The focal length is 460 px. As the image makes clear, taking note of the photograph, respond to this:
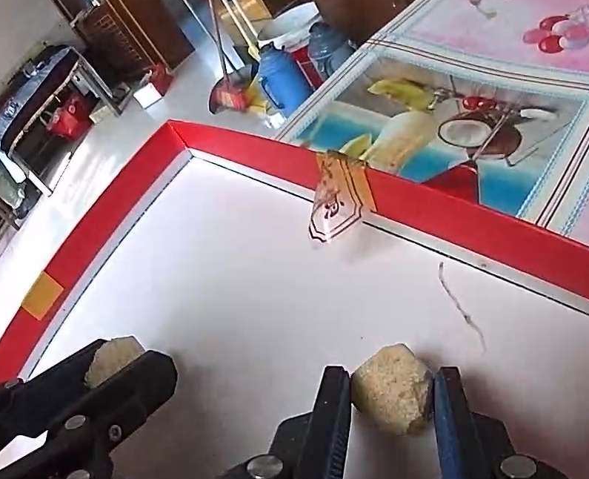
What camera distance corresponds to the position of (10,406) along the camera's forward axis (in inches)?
5.16

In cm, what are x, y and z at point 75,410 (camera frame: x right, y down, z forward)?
(-6.9, 4.9, 12.1)

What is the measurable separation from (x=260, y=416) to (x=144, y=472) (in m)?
0.057

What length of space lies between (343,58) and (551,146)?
4.619 ft

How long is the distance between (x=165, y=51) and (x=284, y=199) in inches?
140.88

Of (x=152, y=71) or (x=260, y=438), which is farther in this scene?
(x=152, y=71)

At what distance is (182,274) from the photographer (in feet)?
0.675

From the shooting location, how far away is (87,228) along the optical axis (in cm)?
23.8

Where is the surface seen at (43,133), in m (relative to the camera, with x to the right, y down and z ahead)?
(-2.316, -0.947, 3.612)

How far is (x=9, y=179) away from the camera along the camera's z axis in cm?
306.4

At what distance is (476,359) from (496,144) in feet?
0.326

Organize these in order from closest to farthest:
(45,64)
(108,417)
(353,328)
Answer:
(108,417)
(353,328)
(45,64)

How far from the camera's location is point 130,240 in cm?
24.7

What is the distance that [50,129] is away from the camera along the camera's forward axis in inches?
142.05

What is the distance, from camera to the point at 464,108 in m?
0.199

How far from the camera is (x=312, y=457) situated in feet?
0.266

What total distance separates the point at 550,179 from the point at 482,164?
31 mm

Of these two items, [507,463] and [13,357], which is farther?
[13,357]

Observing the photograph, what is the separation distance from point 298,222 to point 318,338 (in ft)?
0.182

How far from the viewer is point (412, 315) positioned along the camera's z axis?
0.140 metres

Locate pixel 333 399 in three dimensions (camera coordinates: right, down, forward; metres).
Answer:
(0.008, 0.037, 0.101)

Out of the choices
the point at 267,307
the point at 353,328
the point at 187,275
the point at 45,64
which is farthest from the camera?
the point at 45,64
